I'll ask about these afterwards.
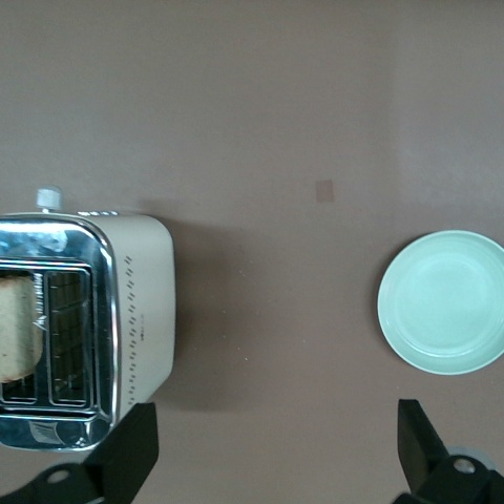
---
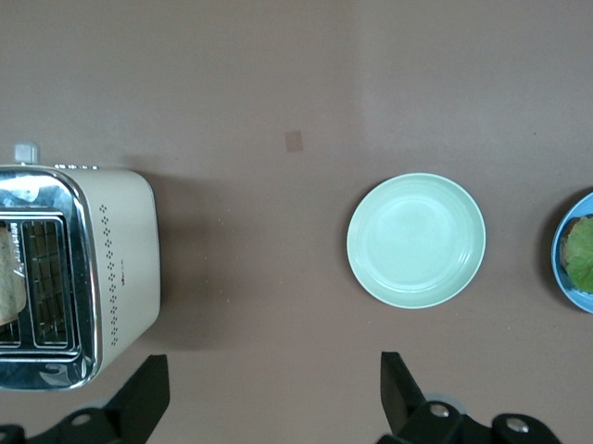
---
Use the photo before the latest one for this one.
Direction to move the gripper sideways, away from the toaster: right.
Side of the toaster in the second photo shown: left.
